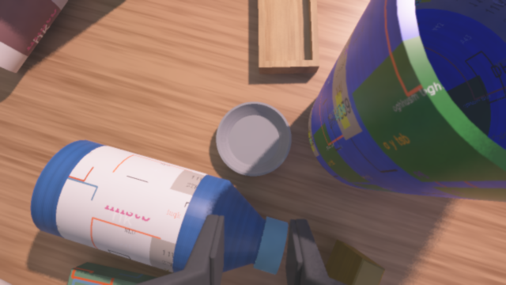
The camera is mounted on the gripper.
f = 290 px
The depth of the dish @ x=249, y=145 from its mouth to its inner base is 0.3 in.
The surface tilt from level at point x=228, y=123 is 49°.
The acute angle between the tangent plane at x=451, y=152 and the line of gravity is 0°.
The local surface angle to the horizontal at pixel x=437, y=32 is 89°.
